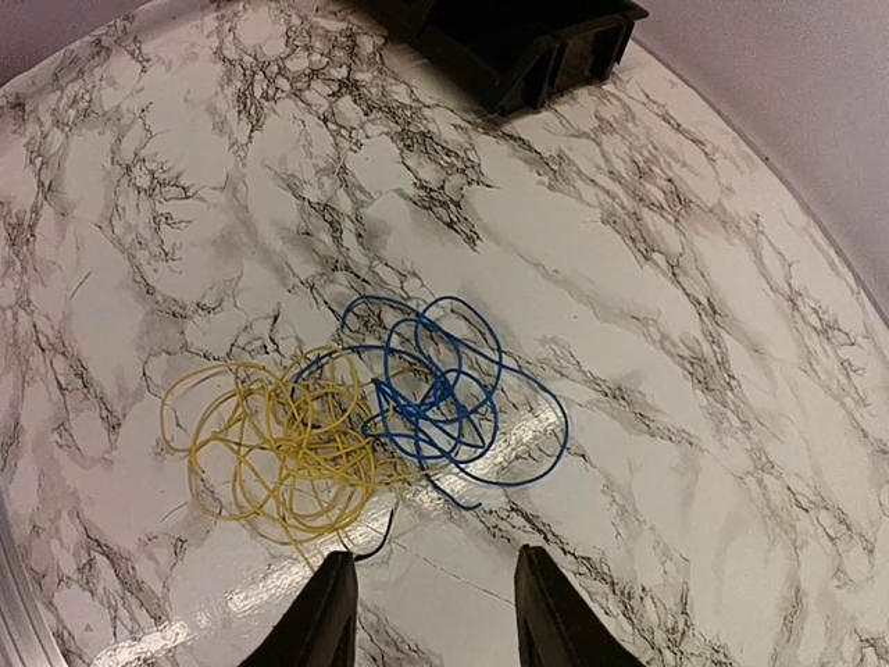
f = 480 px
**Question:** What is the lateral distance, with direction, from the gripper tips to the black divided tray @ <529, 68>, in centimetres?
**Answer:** Maybe 7.1 centimetres right.

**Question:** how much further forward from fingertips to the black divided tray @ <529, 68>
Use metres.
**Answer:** Roughly 0.297 metres ahead of the tips.

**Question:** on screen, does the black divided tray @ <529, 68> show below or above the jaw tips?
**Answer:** The black divided tray @ <529, 68> appears above the jaw tips in the picture.

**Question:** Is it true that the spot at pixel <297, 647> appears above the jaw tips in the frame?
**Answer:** No.

